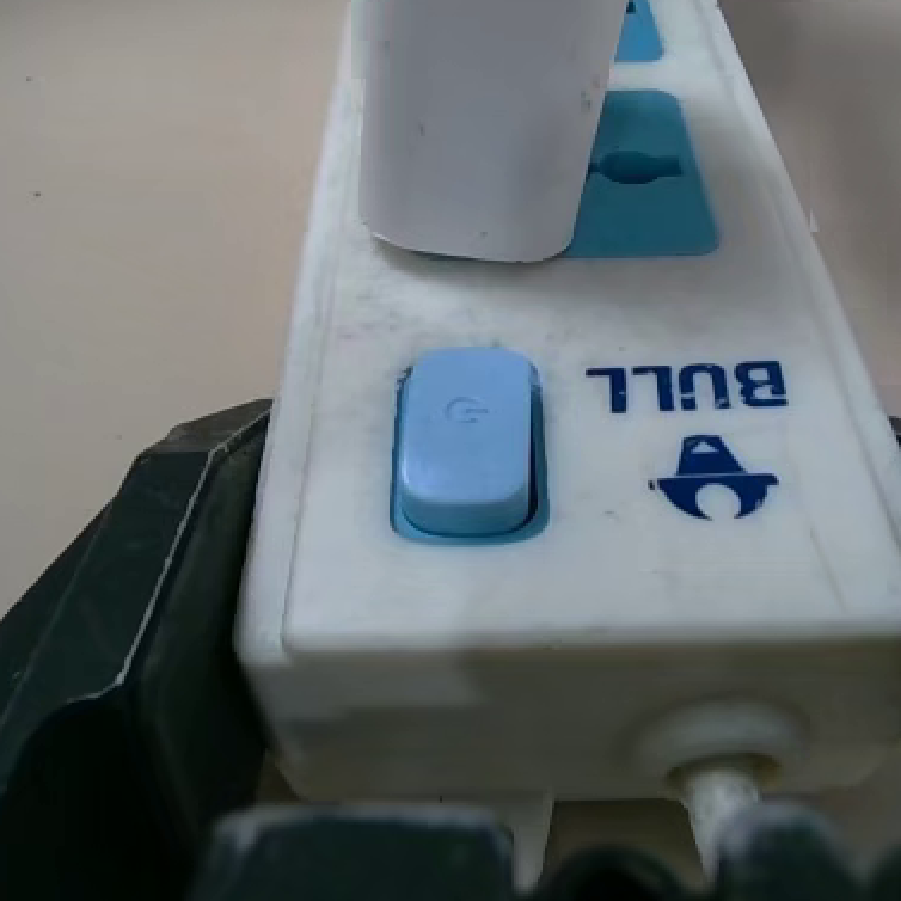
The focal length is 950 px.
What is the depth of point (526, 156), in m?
0.08
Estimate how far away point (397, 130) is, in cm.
8.4
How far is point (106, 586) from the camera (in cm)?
6.3
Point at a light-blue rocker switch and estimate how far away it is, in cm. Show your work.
Location: (462, 445)
Edges: (395, 442), (538, 442)
Size in pixels = 538 - 395 = 143 px
Physical size ≈ 1.1 cm
Distance from the camera = focal length · physical size / size in pixels = 950 · 1.1 / 143 = 7.3 cm
